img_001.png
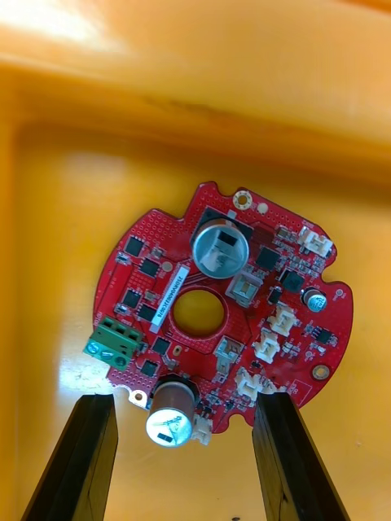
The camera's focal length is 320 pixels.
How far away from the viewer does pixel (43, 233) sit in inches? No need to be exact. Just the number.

4

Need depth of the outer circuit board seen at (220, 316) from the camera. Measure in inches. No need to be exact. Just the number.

5

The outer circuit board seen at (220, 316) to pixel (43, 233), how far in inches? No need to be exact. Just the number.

3

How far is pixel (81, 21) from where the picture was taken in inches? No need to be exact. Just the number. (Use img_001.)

4

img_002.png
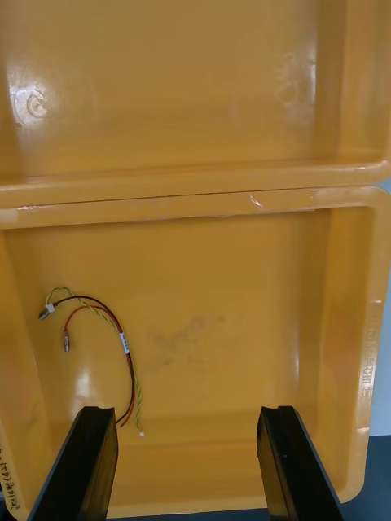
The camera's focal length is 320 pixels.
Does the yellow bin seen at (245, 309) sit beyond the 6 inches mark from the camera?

Yes.

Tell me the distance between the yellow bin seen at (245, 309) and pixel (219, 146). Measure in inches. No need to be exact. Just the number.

6

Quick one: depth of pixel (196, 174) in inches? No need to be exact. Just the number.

9

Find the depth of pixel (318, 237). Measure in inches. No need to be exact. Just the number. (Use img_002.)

12

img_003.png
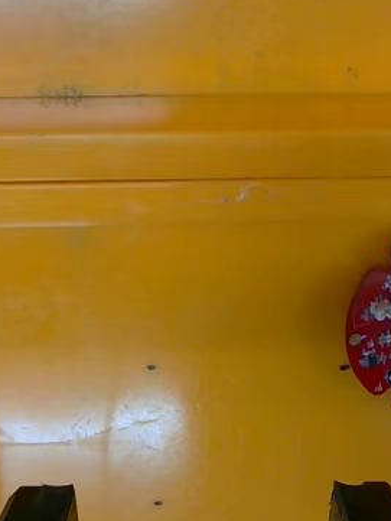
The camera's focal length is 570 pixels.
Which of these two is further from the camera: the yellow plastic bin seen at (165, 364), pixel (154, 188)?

yellow plastic bin seen at (165, 364)

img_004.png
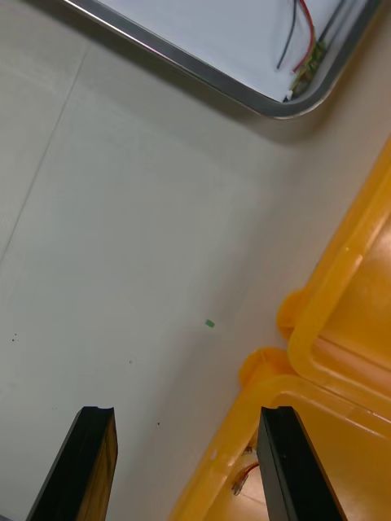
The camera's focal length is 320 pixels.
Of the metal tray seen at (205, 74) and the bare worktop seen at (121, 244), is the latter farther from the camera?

Yes.

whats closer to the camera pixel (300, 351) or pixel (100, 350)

pixel (300, 351)

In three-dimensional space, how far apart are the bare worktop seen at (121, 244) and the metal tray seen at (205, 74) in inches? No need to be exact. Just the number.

6

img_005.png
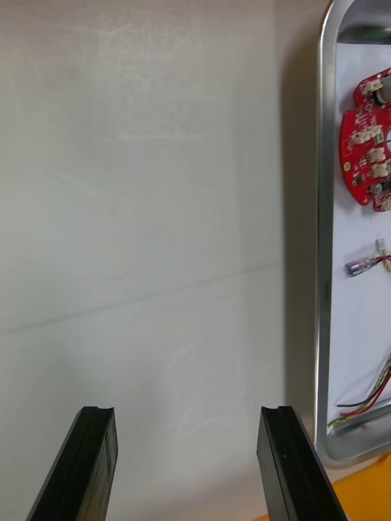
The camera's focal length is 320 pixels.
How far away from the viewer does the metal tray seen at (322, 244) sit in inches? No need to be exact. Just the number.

8

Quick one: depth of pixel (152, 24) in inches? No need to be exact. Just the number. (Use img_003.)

9

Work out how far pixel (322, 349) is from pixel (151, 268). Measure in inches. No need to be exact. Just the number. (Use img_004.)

6

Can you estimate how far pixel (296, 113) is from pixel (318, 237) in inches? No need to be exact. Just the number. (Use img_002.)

4

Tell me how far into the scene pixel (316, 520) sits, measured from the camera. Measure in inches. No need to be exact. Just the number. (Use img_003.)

13

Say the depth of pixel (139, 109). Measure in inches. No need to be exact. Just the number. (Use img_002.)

11

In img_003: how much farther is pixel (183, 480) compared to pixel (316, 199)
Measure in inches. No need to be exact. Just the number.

5

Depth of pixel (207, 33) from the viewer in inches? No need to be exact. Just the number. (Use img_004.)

10

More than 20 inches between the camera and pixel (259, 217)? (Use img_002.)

No.

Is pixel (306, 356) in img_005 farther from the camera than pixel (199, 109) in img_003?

Yes.

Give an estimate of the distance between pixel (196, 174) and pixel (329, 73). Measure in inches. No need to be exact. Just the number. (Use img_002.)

6

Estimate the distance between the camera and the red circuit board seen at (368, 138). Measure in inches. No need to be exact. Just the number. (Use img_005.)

8

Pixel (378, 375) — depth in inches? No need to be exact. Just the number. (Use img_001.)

6

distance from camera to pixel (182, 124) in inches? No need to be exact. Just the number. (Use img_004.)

10

